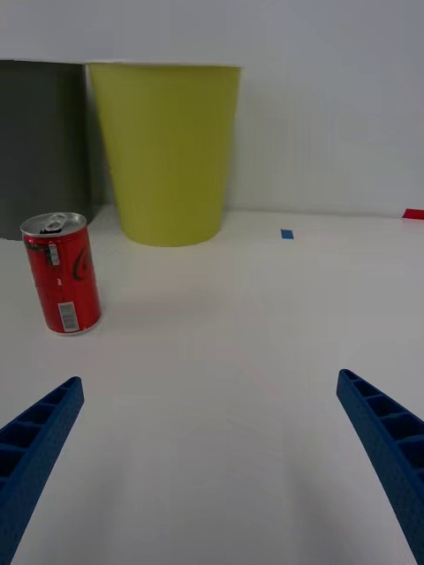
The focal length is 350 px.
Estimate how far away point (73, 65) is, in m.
0.436
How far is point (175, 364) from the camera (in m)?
0.300
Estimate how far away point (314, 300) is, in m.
0.392
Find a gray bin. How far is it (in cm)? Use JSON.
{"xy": [43, 134], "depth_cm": 44.1}
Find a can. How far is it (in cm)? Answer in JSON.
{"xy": [59, 253], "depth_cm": 28.0}
